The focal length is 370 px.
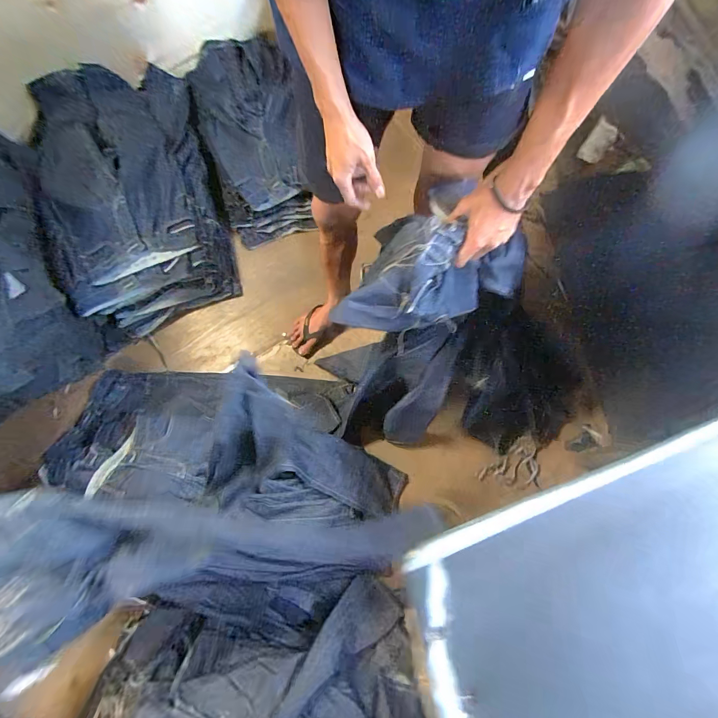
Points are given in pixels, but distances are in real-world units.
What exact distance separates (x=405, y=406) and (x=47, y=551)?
687mm

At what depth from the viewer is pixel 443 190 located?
613 millimetres

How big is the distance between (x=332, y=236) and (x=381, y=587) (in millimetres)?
927

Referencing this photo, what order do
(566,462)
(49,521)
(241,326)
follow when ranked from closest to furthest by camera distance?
(49,521) → (566,462) → (241,326)

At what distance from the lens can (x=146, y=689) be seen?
806 mm

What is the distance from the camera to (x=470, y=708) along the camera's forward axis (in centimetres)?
23.1

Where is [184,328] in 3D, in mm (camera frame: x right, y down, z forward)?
(-571, -101, 1198)

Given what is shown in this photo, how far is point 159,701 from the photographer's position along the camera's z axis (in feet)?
2.567

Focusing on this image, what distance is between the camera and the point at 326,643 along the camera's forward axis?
0.885m

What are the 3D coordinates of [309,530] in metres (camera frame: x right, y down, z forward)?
(-0.132, 0.454, 0.969)

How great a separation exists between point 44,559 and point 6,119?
4.329ft

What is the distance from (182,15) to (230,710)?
1.986 m

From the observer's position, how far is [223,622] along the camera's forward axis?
0.889 metres

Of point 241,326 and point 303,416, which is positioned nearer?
point 303,416

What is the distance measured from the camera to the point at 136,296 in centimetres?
110.6

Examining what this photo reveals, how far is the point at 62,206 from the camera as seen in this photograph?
107.5 cm

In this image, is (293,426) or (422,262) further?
(293,426)

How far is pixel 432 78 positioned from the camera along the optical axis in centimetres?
46.3

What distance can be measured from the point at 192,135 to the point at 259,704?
1.622m

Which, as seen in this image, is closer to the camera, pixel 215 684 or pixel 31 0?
pixel 215 684

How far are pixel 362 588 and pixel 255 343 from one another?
774mm

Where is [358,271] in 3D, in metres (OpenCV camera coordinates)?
(-0.001, -0.292, 1.219)

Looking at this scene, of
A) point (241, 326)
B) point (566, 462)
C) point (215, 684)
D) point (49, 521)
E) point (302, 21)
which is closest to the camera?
point (302, 21)
